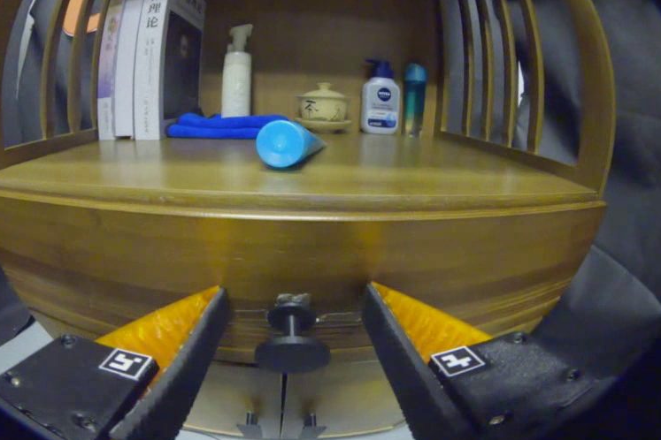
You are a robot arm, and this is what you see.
depth reading for the folded blue cloth = 0.331 meters
the blue tube aperture needed = 0.034 meters
distance the folded blue cloth at (222, 124) to the round dark knob at (292, 339) = 0.290 meters
closest to lens, the white pump bottle at (236, 73) or the round dark knob = the round dark knob
farther from lens, the small lidded cup or the blue tube = the small lidded cup
the teal bottle at (414, 95) distance from viewpoint = 0.438 meters
